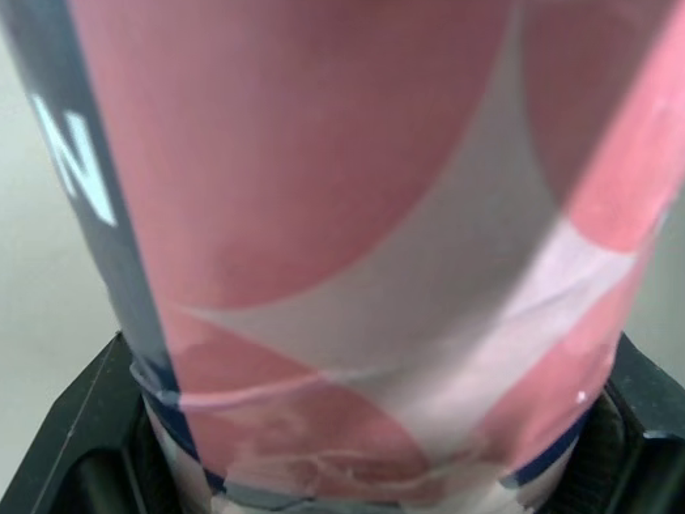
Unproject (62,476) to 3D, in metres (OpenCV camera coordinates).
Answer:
(-0.032, 0.025, 0.057)

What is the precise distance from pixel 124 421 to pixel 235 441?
16 mm

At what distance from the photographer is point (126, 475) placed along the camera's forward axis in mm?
61

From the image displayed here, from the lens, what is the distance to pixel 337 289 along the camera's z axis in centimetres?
4.9

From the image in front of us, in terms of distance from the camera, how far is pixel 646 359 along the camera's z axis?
7.0cm

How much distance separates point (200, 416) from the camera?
0.183 feet

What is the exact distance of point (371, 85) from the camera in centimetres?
4.1

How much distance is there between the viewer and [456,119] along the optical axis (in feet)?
0.142

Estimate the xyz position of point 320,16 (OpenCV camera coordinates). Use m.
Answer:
(-0.002, -0.018, 0.038)

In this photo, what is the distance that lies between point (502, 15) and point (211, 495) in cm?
6.0

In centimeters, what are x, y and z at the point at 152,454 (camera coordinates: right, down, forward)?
(-2.4, 2.5, 6.4)

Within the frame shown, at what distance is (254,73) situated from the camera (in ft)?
0.132

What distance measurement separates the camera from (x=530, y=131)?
0.150 ft

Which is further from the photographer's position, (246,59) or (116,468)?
(116,468)

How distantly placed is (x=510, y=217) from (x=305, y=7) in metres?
0.026

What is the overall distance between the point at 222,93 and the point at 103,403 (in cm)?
4.4

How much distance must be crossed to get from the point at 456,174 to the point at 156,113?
0.088 feet

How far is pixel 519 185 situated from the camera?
48mm
